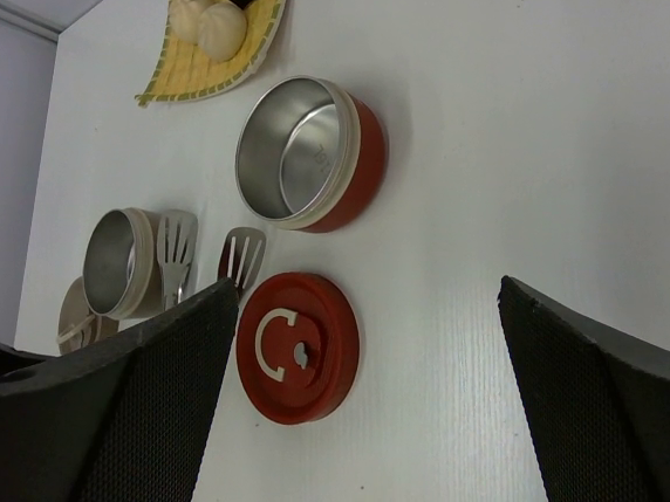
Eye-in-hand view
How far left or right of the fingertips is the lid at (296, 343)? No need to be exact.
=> left by 5 centimetres
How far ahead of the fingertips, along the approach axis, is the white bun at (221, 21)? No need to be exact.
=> 37 centimetres
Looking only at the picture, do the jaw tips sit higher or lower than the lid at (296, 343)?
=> higher
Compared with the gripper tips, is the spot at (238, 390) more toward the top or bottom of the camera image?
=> bottom
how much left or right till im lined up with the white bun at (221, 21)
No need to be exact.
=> left by 14 centimetres
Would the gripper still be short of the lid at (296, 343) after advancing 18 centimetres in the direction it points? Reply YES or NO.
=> NO
